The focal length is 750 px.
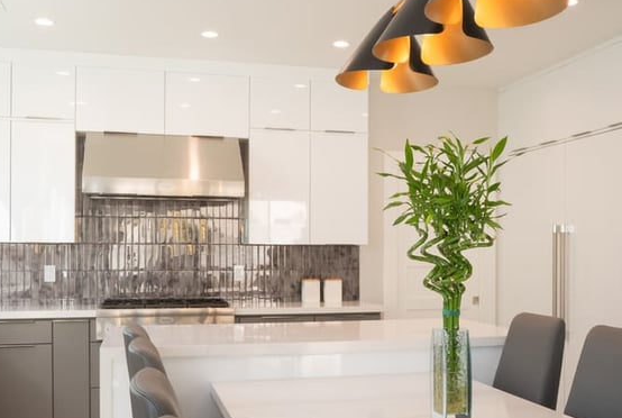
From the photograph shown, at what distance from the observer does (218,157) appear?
5.35m

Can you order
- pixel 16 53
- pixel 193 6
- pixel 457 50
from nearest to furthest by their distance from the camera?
pixel 457 50 → pixel 193 6 → pixel 16 53

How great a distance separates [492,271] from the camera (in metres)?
6.07

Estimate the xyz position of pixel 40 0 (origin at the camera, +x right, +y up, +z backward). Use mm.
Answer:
(-1435, 1109, -4188)

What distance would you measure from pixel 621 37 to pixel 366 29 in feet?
5.13

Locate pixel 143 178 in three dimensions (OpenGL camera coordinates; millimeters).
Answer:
(-1125, 205, -5190)

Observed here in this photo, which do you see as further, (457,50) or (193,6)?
(193,6)

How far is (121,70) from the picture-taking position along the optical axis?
17.5ft

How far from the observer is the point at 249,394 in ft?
8.33

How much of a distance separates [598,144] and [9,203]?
388 centimetres

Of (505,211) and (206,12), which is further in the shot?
(505,211)

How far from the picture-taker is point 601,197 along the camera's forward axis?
15.4 ft

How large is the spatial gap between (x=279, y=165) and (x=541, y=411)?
11.5ft

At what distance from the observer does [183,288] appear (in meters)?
5.72

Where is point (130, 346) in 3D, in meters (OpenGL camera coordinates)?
(-0.51, -0.39, -2.17)

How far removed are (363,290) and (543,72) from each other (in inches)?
85.0

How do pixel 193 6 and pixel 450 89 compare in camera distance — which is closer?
pixel 193 6

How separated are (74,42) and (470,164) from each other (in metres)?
3.87

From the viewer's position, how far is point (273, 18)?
445cm

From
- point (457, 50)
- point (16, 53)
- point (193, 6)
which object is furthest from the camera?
point (16, 53)

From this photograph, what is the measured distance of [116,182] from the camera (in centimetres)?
519

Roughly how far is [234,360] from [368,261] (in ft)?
10.4

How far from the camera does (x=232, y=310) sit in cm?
503
